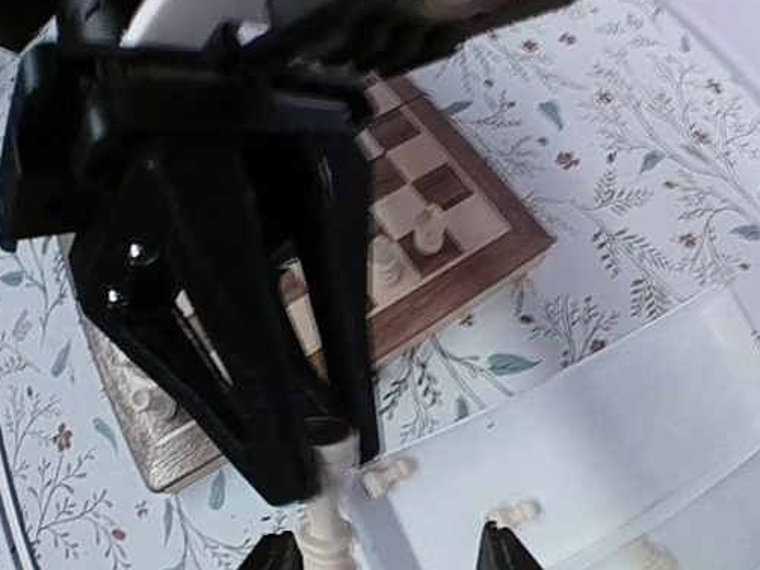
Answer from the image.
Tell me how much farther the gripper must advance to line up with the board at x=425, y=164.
approximately 0.272 m
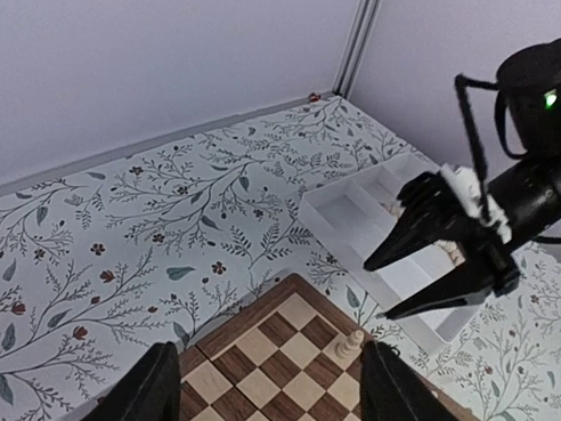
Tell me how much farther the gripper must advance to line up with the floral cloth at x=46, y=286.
approximately 0.202 m
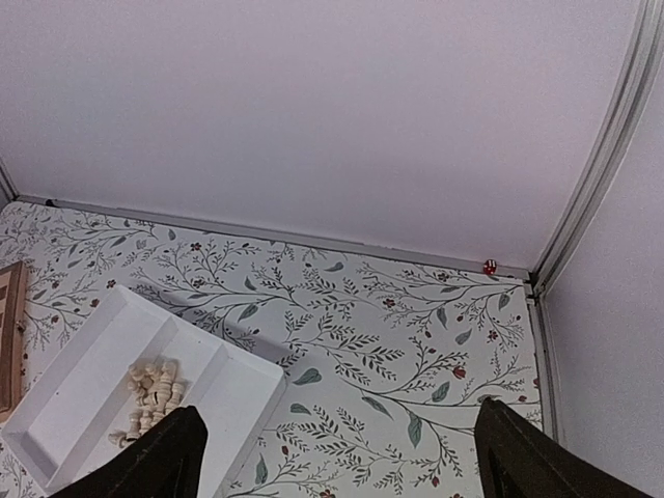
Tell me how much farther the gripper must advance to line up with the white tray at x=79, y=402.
approximately 0.152 m
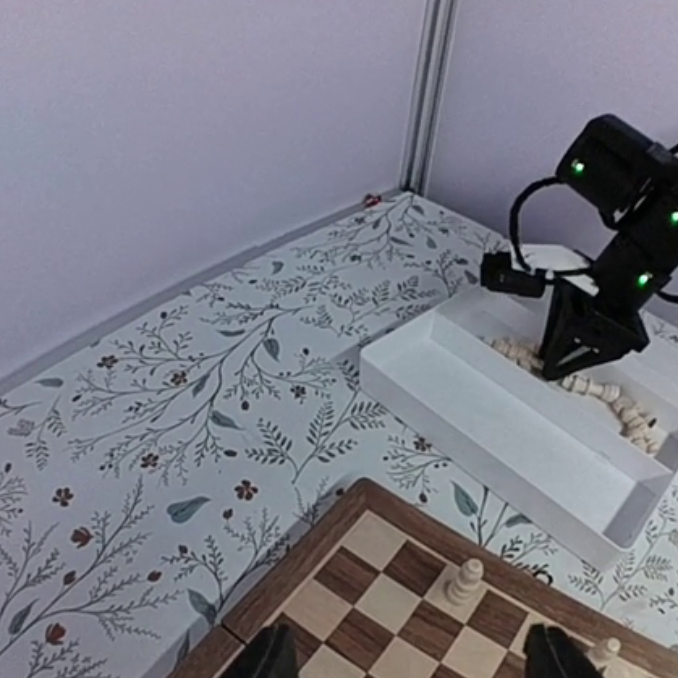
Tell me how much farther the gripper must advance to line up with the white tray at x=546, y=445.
approximately 0.320 m
